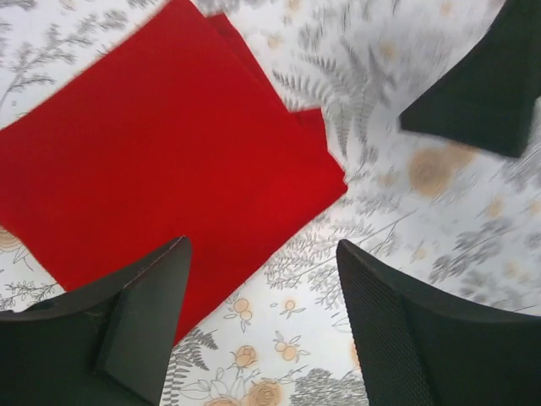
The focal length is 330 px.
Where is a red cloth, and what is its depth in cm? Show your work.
Position in the image: (166, 144)
Edge pixels: (49, 272), (263, 80)
Size in the image = sqrt((263 - 49)**2 + (272 - 80)**2) = 288 px
Physical size ~ 22.7 cm
Distance from the camera = focal length * physical size / size in the image = 330 * 22.7 / 288 = 26.0 cm
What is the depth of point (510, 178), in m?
0.327
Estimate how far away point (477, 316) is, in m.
0.064
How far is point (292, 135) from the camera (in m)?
0.278
